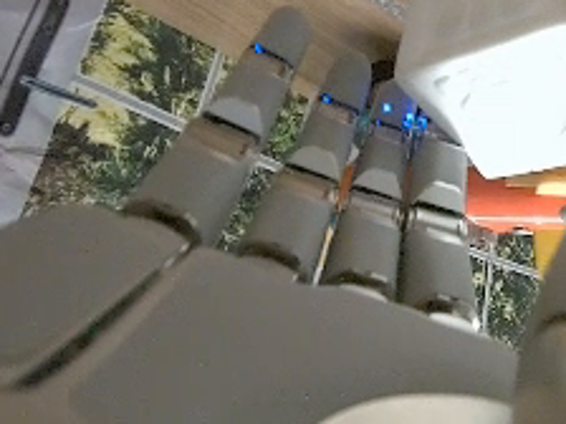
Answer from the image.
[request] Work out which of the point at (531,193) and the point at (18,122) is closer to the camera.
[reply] the point at (531,193)
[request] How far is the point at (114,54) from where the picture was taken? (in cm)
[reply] 58.5 centimetres
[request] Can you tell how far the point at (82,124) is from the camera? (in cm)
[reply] 57.5 centimetres
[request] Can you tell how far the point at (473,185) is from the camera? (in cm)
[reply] 49.4 centimetres
